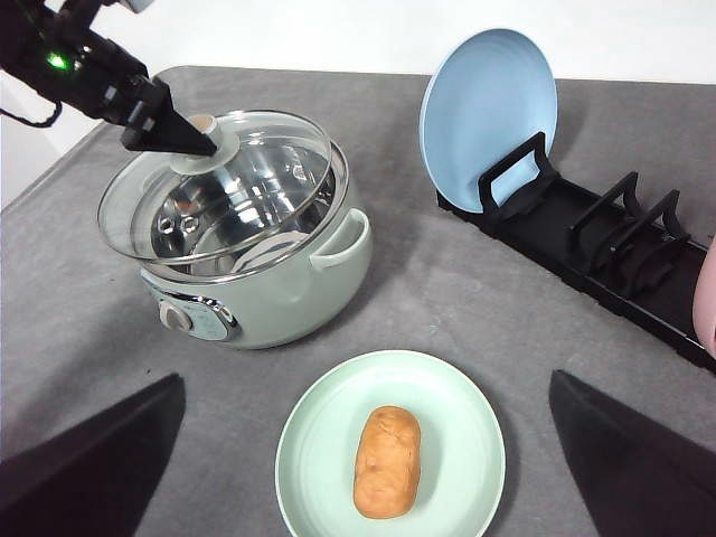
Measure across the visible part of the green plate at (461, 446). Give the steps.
Actual size ≈ 19.8 cm
Edge pixels: (279, 443), (502, 443)
Size in pixels = 502 − 279 = 223 px
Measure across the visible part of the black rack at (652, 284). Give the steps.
Actual size ≈ 12.2 cm
Edge pixels: (574, 287), (635, 189)
Size in pixels = √((635 − 574)² + (287 − 189)²) = 115 px
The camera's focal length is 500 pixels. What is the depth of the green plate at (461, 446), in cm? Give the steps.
Depth = focal length × actual size / size in pixels = 500 × 19.8 / 223 = 44.4 cm
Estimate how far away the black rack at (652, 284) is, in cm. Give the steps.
Depth = focal length × actual size / size in pixels = 500 × 12.2 / 115 = 53.0 cm
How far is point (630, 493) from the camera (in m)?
0.083
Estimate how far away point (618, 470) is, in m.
0.086
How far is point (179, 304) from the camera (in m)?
0.487
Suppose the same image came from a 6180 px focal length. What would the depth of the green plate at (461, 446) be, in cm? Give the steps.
Depth = focal length × actual size / size in pixels = 6180 × 19.8 / 223 = 548.7 cm
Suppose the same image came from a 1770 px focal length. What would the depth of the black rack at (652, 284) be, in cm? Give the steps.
Depth = focal length × actual size / size in pixels = 1770 × 12.2 / 115 = 187.8 cm
